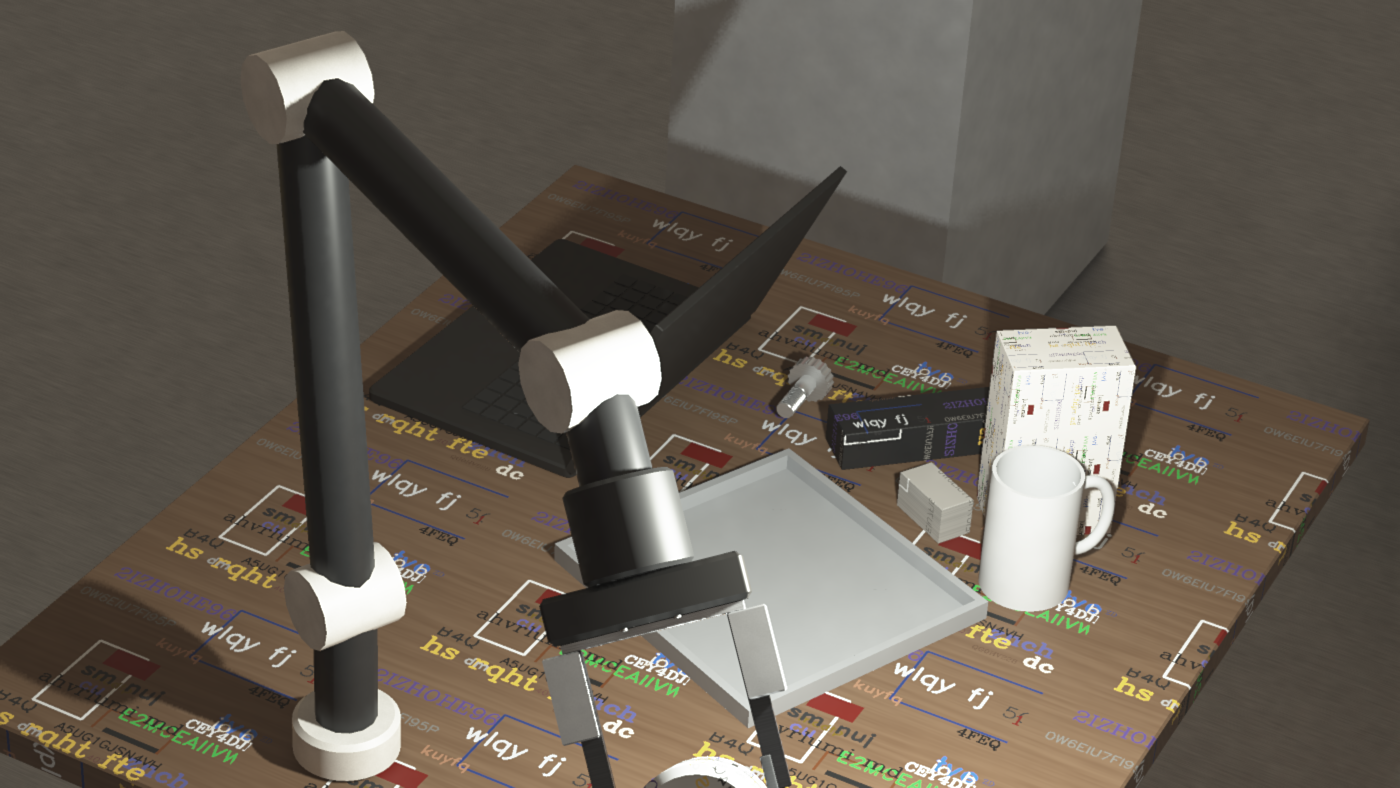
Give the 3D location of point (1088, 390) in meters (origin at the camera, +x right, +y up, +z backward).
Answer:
(0.312, 0.003, -2.616)

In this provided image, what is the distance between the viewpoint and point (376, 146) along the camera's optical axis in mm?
2097

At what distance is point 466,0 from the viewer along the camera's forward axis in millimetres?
4914

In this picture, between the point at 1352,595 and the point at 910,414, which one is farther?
the point at 1352,595

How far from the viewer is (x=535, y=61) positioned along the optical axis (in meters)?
4.766

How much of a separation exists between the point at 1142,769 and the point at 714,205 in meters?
1.589

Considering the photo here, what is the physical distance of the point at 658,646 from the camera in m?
2.543

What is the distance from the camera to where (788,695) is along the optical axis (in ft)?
8.152

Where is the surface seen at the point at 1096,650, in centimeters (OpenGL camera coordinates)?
(31.4, -20.3, -257.4)

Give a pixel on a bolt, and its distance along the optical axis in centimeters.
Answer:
(805,385), 281.7 centimeters

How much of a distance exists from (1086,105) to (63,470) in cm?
135.7

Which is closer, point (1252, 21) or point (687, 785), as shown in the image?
point (687, 785)

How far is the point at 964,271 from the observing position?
390.1cm

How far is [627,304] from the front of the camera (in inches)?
115.53

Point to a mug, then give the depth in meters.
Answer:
(1036, 526), 2.564 meters

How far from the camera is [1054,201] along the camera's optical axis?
414.1cm

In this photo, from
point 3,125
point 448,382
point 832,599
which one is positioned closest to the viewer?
point 832,599

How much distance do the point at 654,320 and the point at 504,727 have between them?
1.857ft

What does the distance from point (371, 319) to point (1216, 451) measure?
1619mm
